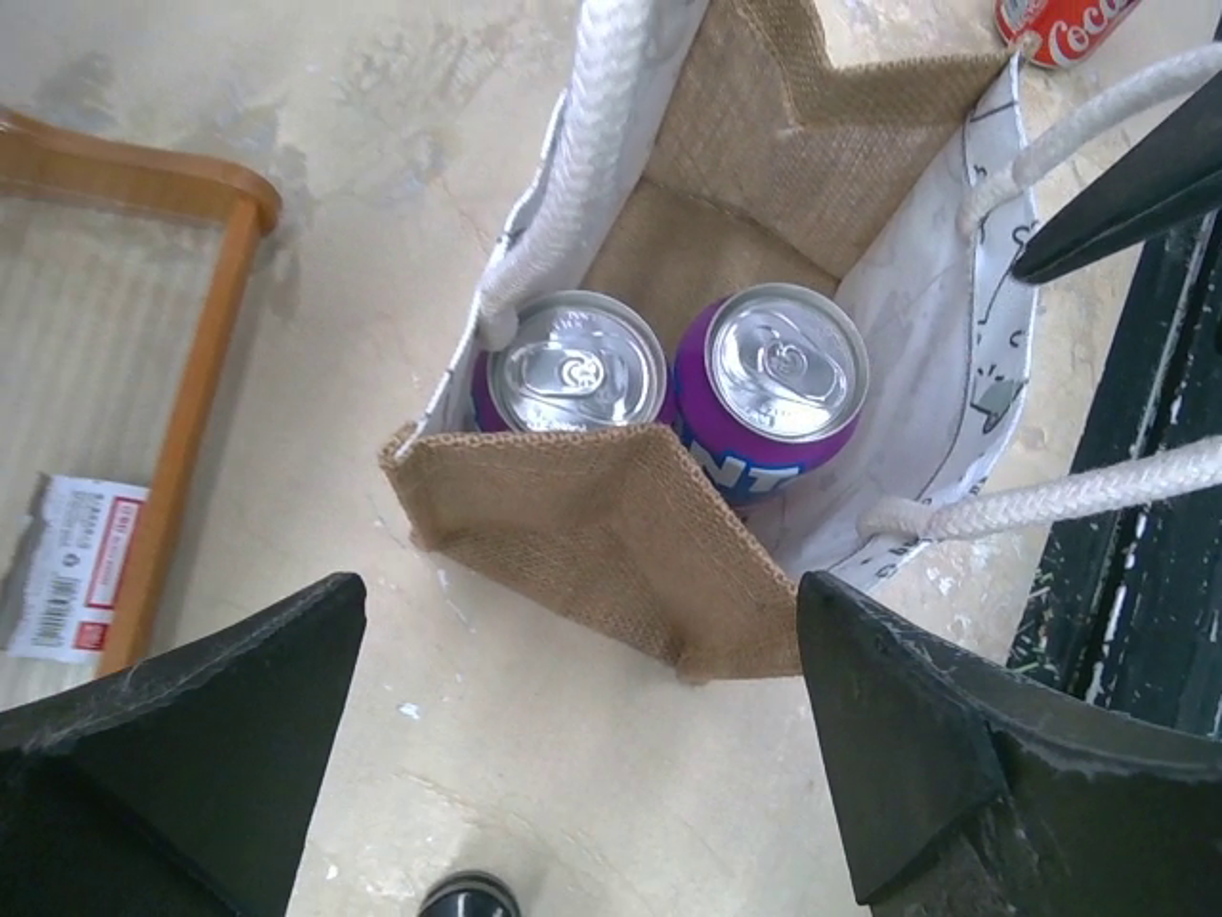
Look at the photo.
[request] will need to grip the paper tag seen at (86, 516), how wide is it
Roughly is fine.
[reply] 3 cm
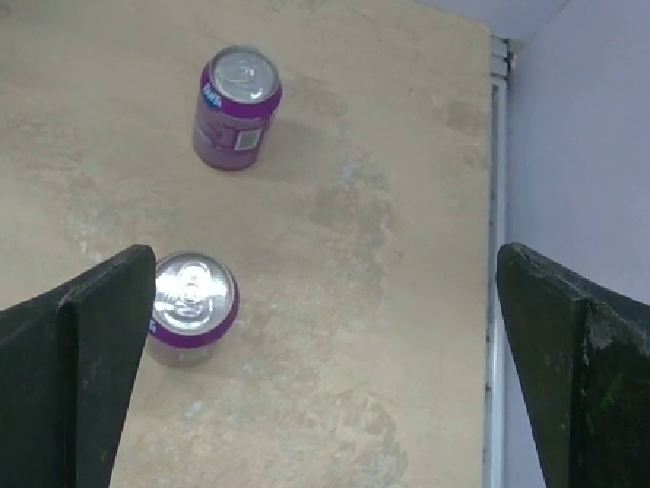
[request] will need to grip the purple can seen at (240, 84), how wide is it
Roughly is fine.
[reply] 6 cm
